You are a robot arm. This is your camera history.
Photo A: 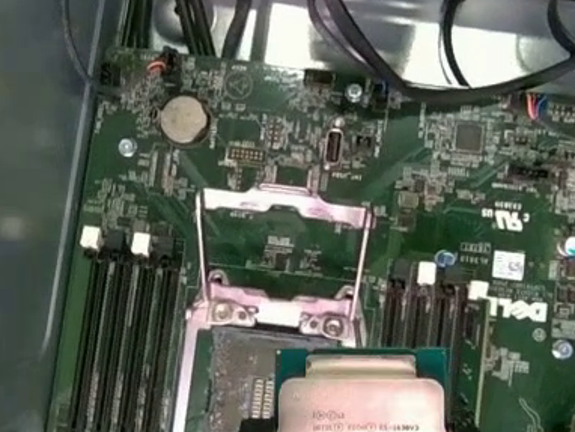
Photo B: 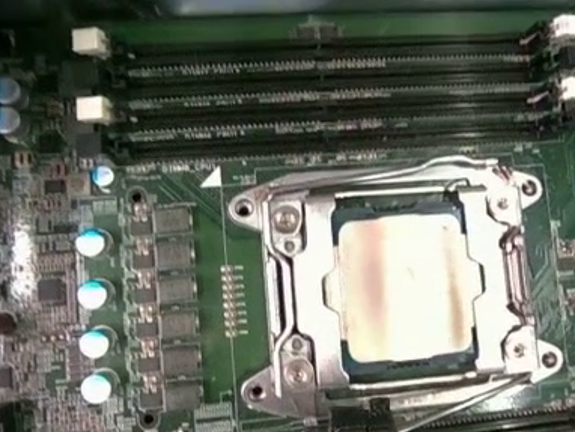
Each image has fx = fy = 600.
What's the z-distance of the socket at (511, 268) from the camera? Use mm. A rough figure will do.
186 millimeters.

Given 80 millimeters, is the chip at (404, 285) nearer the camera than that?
Nope.

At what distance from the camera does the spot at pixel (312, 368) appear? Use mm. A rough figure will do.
178 millimeters.

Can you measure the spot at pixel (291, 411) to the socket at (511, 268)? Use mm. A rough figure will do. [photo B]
81 millimeters.

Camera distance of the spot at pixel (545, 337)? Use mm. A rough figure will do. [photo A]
247 millimeters.

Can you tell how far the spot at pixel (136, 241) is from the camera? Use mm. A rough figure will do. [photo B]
184 millimeters.

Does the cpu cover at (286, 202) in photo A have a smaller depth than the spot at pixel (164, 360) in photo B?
Nope.

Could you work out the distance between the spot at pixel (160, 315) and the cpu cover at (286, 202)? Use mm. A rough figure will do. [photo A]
70 millimeters.

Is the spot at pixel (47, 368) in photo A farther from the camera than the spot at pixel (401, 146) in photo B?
Yep.

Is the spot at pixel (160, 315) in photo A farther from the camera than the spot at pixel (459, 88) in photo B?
Yep.

